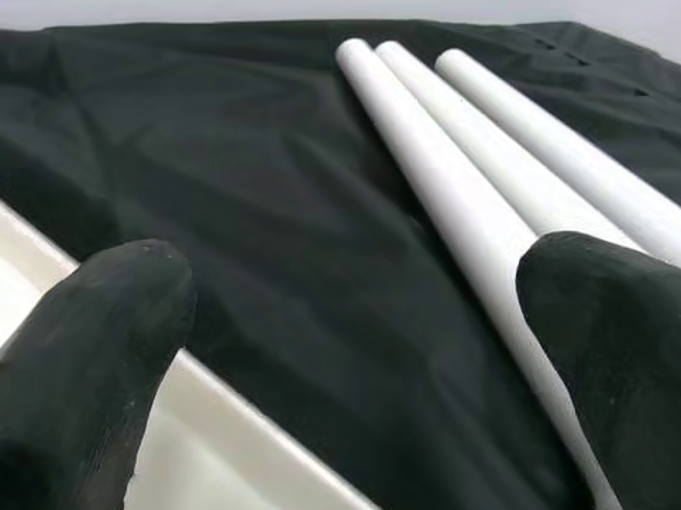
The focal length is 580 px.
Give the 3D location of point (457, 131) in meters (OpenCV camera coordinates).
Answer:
(0.064, -0.067, 0.315)

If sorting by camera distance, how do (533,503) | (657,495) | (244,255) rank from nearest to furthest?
(657,495) → (533,503) → (244,255)

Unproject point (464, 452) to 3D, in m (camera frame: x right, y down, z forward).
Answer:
(0.038, 0.061, 0.182)

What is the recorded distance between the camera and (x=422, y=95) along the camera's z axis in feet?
1.146

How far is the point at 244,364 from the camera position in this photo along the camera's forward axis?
0.637ft

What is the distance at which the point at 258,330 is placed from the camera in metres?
0.207

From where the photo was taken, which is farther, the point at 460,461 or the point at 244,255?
the point at 244,255

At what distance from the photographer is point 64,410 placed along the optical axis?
58mm

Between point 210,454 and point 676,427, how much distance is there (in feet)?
0.392

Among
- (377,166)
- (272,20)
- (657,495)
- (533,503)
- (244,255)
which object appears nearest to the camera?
(657,495)

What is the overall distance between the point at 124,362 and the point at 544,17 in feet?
2.310

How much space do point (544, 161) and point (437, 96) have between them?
0.075 meters

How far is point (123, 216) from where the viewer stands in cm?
24.4

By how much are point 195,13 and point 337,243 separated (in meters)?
0.284

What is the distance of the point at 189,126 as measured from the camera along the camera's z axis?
0.314 m

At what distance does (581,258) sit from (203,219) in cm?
19.1

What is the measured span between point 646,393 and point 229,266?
18.0cm

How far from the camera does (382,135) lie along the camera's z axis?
1.065 ft

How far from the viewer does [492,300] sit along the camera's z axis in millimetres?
221

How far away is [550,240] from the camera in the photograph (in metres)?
0.097

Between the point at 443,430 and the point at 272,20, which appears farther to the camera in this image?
the point at 272,20

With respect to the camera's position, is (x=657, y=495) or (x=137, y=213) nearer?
(x=657, y=495)

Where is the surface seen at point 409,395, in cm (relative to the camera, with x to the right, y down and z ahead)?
(2.3, 4.6, 19.5)
